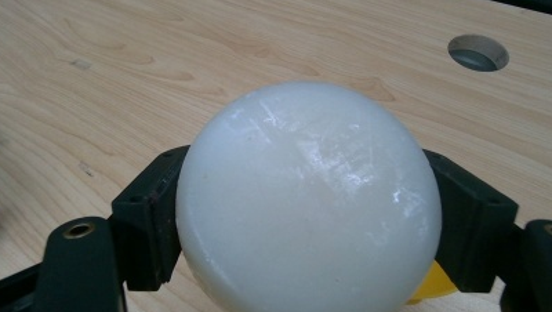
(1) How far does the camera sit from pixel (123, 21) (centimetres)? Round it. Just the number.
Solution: 32
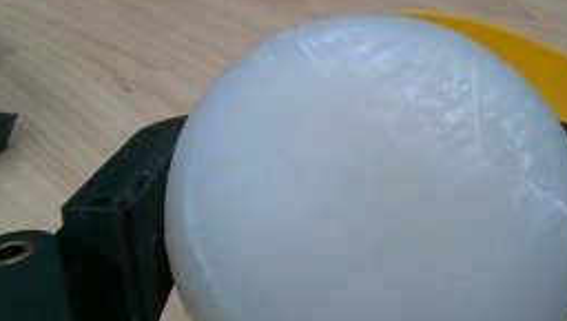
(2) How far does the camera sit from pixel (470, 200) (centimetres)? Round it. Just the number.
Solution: 7
